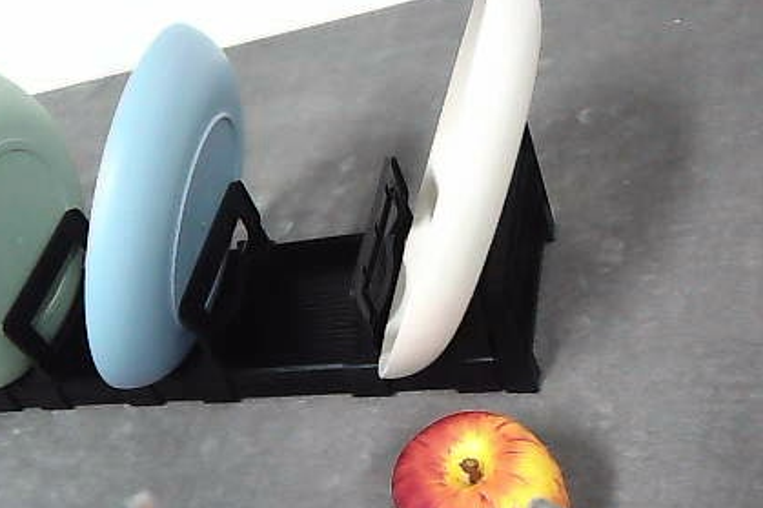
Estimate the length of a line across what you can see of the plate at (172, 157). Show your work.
True size ≈ 18.1 cm
Opposite edges: (110, 383), (206, 38)
Size in the image = √((206 - 110)² + (383 - 38)²) = 358 px
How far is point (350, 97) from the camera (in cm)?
64.3
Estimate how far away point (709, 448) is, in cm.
36.1
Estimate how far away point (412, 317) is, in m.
0.329
